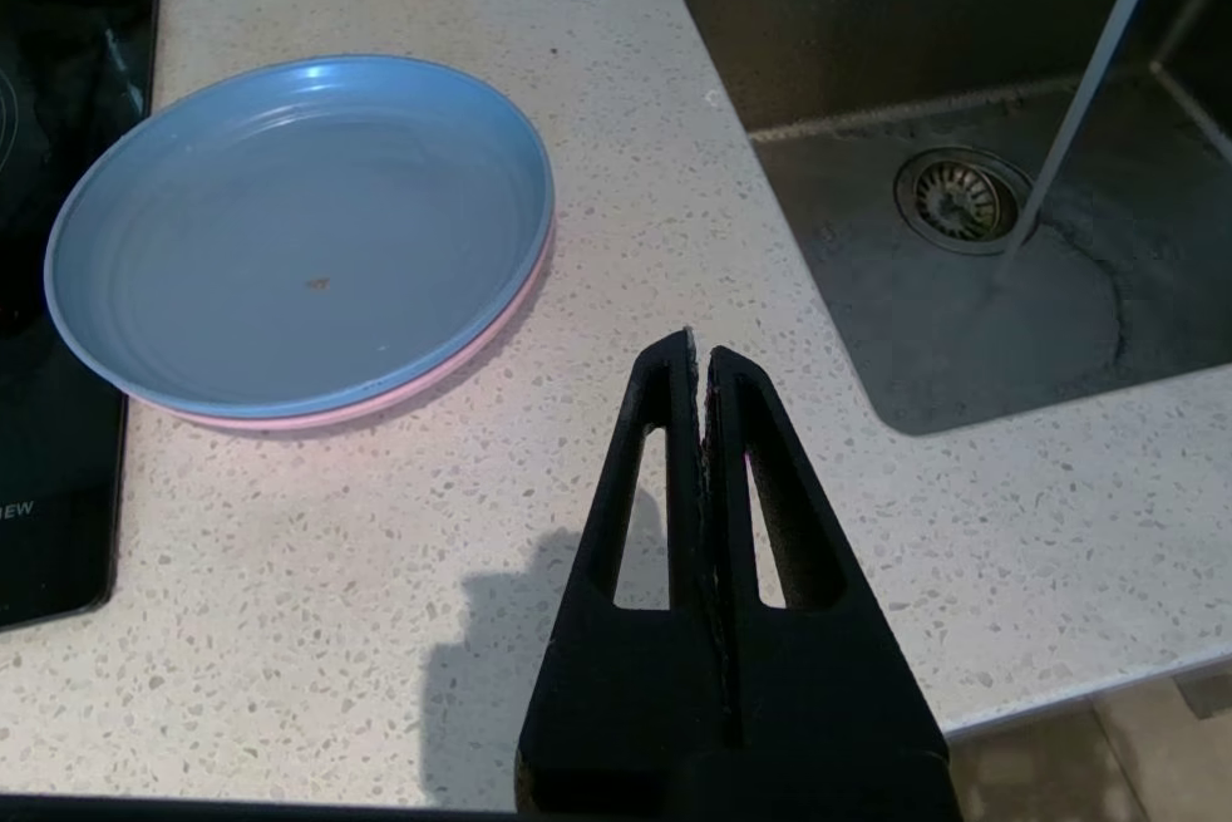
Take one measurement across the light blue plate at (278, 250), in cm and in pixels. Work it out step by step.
Actual size ≈ 18.9 cm
Endpoints: (51, 310), (552, 180)
Size in the image = √((552 - 51)² + (310 - 180)²) = 518 px
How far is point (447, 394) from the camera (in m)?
0.31
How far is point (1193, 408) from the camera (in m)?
0.31
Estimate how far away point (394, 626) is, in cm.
27.2
